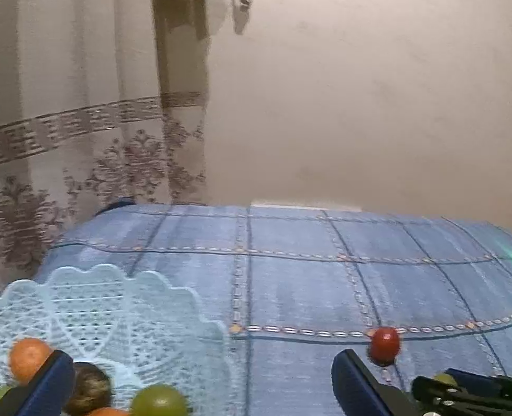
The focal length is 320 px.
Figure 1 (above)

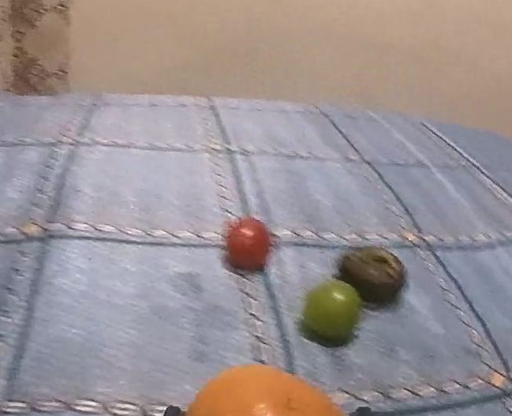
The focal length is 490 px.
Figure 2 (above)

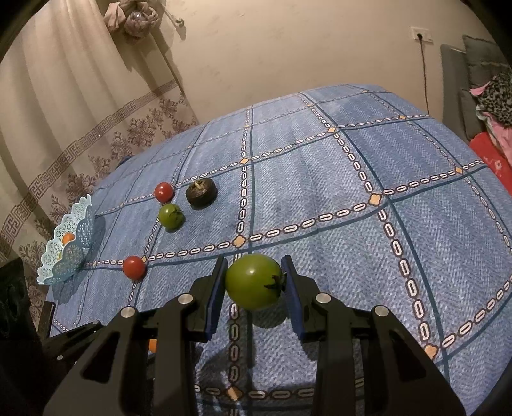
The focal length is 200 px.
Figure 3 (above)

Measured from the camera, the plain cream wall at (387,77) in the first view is 996 millimetres away.
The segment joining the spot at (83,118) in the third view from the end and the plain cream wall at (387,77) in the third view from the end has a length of 956 millimetres.
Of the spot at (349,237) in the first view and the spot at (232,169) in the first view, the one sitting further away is the spot at (232,169) in the first view.
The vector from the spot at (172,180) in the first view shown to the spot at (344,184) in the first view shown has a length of 599 millimetres.
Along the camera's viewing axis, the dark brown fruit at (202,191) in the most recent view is 217 millimetres out.
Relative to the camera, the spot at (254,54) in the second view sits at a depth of 1113 millimetres.
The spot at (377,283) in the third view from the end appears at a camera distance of 335 millimetres.
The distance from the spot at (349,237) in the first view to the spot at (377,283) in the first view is 109 millimetres.
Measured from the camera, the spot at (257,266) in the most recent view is 102 millimetres away.
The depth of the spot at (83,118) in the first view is 491 millimetres.
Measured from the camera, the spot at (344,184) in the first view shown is 1130 millimetres away.
